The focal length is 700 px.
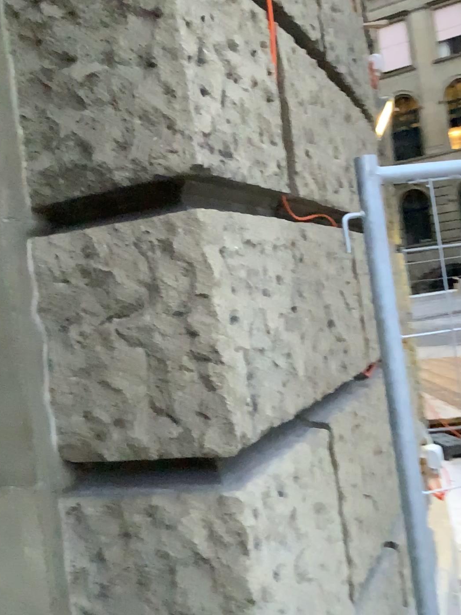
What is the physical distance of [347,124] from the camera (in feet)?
8.31

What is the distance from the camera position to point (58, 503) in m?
1.39

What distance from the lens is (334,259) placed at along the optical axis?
202 centimetres

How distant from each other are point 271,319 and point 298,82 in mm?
787

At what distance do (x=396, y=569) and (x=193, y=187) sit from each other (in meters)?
1.50

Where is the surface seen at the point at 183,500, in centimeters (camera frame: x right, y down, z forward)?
(-8, 34, 127)

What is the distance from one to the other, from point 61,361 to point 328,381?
0.77 m

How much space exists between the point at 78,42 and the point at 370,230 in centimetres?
66

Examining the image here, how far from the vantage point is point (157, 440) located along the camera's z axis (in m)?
1.28

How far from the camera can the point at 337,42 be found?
8.17 feet

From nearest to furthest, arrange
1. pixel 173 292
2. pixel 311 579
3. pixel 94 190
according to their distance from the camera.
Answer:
pixel 173 292
pixel 94 190
pixel 311 579

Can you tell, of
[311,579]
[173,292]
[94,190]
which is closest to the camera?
[173,292]

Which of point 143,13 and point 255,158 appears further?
point 255,158

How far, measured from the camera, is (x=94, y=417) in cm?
133

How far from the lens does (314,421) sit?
5.55 ft

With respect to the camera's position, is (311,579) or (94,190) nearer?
(94,190)

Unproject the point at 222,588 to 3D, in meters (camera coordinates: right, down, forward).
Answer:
(-0.01, 0.49, 1.25)

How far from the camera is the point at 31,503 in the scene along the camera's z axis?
4.42 ft

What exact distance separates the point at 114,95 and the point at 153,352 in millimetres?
478

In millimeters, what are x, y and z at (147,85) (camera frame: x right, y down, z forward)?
(-151, -402, 1250)

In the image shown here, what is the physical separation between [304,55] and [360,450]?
1.16 metres

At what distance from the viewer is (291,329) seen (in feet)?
5.23

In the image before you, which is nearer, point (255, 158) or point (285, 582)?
point (285, 582)
